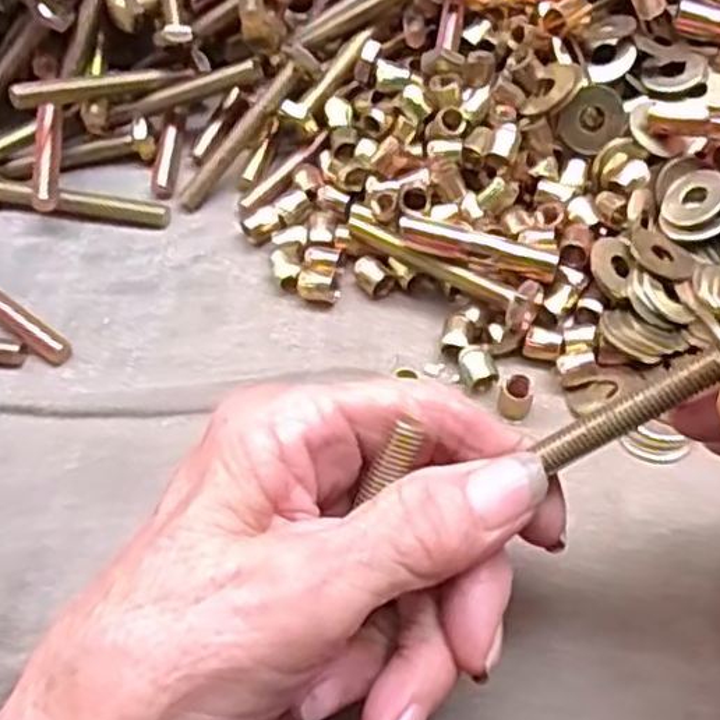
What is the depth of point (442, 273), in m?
0.259
